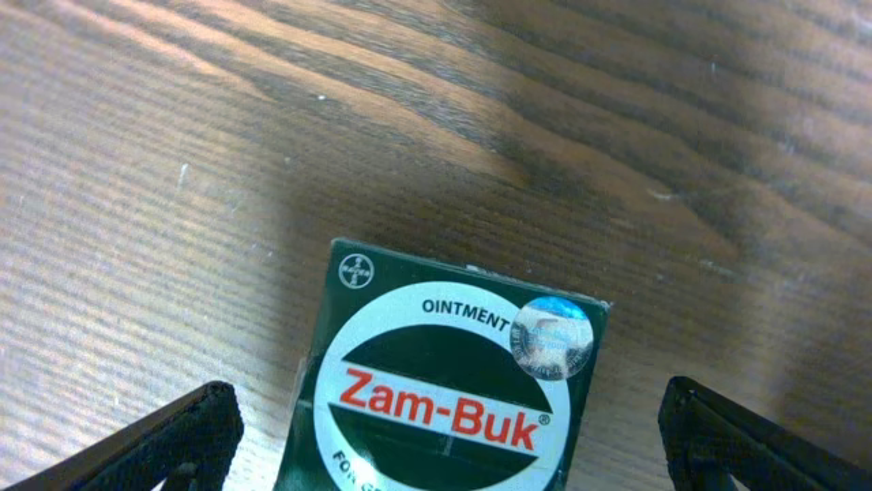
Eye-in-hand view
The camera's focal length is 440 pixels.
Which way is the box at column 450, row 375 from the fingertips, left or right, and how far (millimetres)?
right: 3 mm
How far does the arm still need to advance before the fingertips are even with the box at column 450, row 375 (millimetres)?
6 mm
